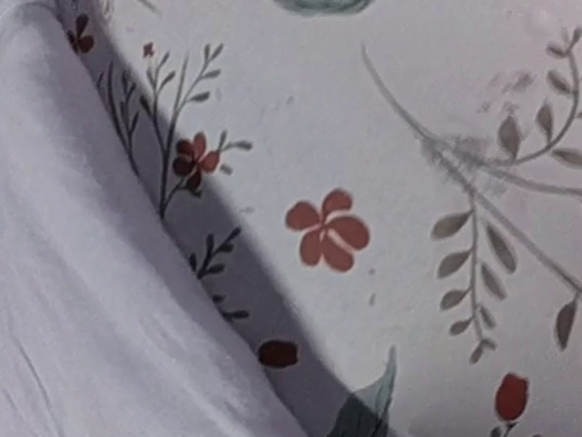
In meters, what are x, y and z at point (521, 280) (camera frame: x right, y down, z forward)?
(0.040, 0.011, 0.085)

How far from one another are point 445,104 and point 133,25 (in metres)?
0.082

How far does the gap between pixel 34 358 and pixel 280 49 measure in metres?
0.114

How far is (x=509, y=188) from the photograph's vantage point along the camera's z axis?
3.35 inches

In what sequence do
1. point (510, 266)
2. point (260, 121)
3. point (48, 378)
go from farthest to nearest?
point (48, 378) → point (260, 121) → point (510, 266)

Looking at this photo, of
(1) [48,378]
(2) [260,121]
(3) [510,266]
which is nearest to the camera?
(3) [510,266]

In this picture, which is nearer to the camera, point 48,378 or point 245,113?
point 245,113

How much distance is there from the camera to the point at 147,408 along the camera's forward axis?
0.384 ft

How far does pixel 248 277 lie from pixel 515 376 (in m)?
0.058

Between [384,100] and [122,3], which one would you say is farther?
[122,3]

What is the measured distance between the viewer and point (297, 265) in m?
0.106

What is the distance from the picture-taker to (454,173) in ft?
0.294

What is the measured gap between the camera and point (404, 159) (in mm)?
94

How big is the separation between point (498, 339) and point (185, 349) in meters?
0.064

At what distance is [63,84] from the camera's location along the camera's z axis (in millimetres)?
125

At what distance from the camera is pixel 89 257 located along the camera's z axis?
120 millimetres

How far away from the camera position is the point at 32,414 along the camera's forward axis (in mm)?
146

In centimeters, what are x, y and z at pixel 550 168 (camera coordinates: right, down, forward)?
(4.4, -0.9, 8.1)

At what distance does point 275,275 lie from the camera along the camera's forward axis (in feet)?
0.355

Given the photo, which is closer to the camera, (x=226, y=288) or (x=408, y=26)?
(x=408, y=26)

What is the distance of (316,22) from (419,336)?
65mm

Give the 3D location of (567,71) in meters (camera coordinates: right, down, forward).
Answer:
(0.047, -0.026, 0.079)

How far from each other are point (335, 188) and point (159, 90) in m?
0.052
